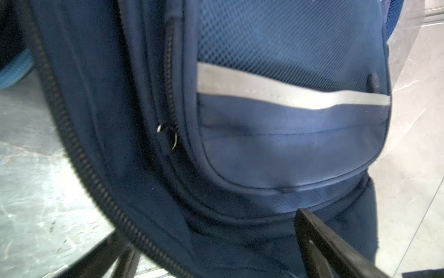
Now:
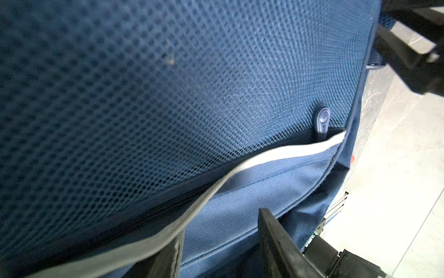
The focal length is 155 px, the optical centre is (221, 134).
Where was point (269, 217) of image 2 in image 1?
on the gripper
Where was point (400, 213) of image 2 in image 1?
[389, 239]
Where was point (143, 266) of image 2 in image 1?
moved
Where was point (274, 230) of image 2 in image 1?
on the gripper
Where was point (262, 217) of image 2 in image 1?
on the gripper
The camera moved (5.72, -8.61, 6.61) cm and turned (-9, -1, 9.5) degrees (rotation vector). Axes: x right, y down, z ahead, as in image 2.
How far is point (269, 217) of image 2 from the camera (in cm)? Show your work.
Same point in image 1: it moves with the camera, so can't triangulate
Depth by eye ≈ 8.0 cm
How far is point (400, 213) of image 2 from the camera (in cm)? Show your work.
Same point in image 1: (389, 239)
Lens distortion: small, but non-square pixels can throw off triangulation
Depth by eye ≈ 49.8 cm
